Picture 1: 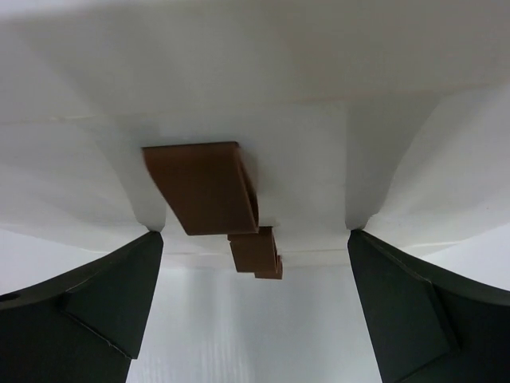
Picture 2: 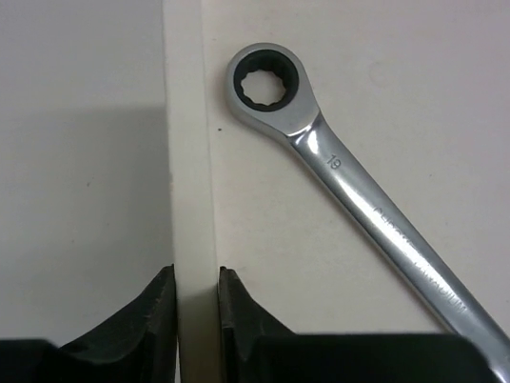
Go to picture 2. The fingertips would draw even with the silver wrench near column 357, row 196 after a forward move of 33 millimetres.
